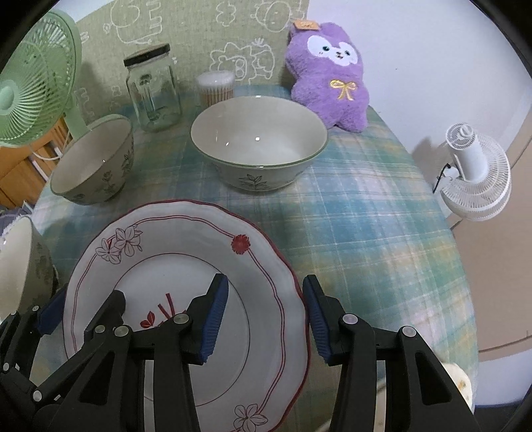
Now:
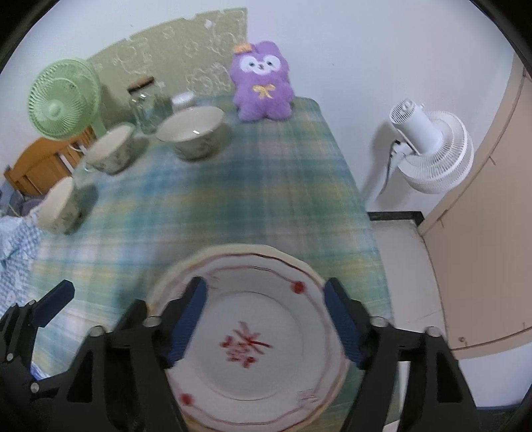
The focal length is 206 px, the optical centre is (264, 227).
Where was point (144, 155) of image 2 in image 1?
[151, 173]
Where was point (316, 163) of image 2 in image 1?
[419, 207]
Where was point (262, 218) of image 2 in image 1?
[395, 303]
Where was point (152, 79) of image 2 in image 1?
[166, 46]
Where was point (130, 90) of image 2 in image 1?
[129, 62]
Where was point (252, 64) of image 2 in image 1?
[326, 48]
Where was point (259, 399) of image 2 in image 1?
out of view
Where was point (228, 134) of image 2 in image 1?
hidden
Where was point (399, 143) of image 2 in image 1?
[449, 167]
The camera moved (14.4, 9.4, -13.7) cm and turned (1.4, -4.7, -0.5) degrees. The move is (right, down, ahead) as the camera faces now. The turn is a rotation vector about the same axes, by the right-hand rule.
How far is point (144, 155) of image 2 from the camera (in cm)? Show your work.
Match in image 1: (151, 173)
Lens distortion: too large to triangulate
Estimated depth: about 38.4 cm
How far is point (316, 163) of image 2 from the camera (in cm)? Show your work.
Match in image 1: (419, 207)
Lens distortion: too large to triangulate
Estimated depth: about 34.7 cm
